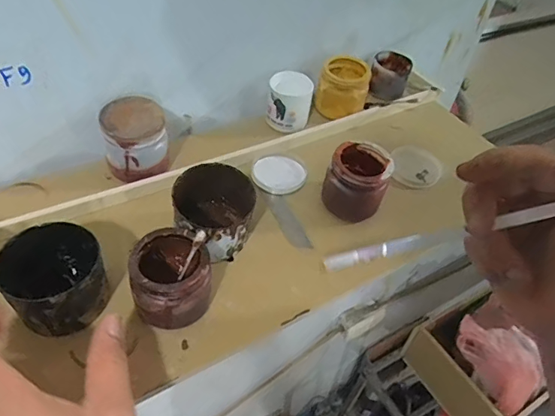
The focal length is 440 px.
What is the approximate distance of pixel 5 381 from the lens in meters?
0.224

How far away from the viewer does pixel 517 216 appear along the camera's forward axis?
0.271 meters

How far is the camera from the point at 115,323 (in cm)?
28.3

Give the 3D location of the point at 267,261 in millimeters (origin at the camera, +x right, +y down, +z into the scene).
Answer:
(-8, 46, 382)

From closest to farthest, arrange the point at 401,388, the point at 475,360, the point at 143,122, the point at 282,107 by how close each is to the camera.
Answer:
the point at 143,122, the point at 282,107, the point at 475,360, the point at 401,388

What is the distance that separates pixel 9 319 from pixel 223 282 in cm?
15.0

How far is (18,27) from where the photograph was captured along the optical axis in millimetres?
340

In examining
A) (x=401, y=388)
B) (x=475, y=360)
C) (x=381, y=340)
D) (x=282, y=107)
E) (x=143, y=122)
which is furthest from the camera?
(x=401, y=388)

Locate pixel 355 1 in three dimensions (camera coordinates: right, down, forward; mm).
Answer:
(97, -257, 552)

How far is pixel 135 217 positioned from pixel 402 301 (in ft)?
3.249

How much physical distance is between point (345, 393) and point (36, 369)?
55.49 inches

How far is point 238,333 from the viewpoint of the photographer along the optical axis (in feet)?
1.106

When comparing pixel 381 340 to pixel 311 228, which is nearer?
pixel 311 228

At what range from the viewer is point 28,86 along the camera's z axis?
0.366 m

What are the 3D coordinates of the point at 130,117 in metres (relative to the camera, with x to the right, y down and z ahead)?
(-0.129, -0.079, 0.389)

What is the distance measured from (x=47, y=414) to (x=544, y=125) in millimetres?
2763

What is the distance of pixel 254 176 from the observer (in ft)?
1.441

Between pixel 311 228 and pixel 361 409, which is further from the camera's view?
pixel 361 409

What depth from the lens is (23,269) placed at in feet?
1.087

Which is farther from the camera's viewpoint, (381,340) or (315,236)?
(381,340)

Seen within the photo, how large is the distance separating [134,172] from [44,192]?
8.2 centimetres

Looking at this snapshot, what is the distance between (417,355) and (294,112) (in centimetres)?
78.9

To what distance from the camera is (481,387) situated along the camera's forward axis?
0.967 m
